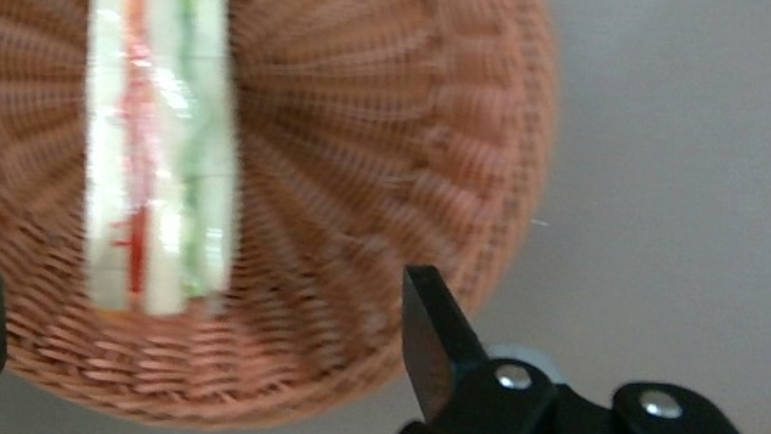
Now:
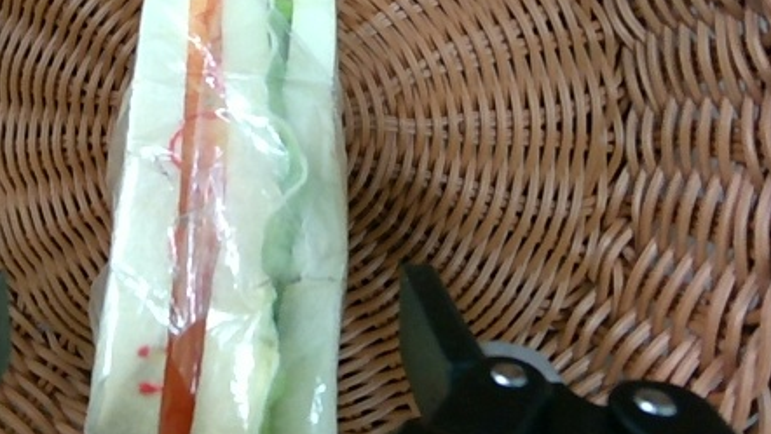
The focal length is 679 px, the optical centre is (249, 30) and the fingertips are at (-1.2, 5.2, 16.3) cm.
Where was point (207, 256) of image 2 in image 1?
[149, 168]
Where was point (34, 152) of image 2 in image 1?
[26, 113]
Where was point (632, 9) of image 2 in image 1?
out of view
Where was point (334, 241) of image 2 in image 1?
[227, 152]
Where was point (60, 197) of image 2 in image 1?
[49, 143]
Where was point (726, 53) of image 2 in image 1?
[482, 8]
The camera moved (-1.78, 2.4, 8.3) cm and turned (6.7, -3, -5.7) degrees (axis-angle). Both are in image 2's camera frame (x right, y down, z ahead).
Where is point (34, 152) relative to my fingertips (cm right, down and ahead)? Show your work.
Same point in image 1: (26, 113)
Lens distortion: small
With the camera's turn undone = (26, 113) rotated by (-6.7, 3, 5.7) degrees = (50, 172)
Parallax in y = 172 - 152 = 20 px
Pixels from centre = 172 - 30 = 142 px
Depth = (focal length × move down - pixels from centre × move ahead) / parallax = (679 × 2.4 - 142 × 8.3) / 20 = (1629.6 - 1178.6) / 20 = 451 / 20 = 22.6 cm
Right of the camera = (x - centre x) × depth / focal length = (34 - 249) × 22.6 / 679 = -7.2 cm
Down from the camera = (y - centre y) × depth / focal length = (152 - 30) × 22.6 / 679 = 4.1 cm
Offset = (right, down, depth) - fingertips = (-7.2, 4.1, 22.6) - (-1.2, 5.2, 16.3) = (-6.0, -1.1, 6.3) cm
Between the fingers? no
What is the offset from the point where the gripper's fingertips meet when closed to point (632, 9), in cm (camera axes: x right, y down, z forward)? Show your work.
Same point in image 1: out of view, so can't triangulate
Depth by eye ≈ 18.7 cm
Right of the camera = (x - centre x) × depth / focal length = (632 - 249) × 18.7 / 679 = 10.5 cm
Down from the camera = (y - centre y) × depth / focal length = (9 - 30) × 18.7 / 679 = -0.6 cm
Offset = (right, down, depth) - fingertips = (10.5, -0.6, 18.7) - (-1.2, 5.2, 16.3) = (11.7, -5.8, 2.4) cm
Between the fingers? no
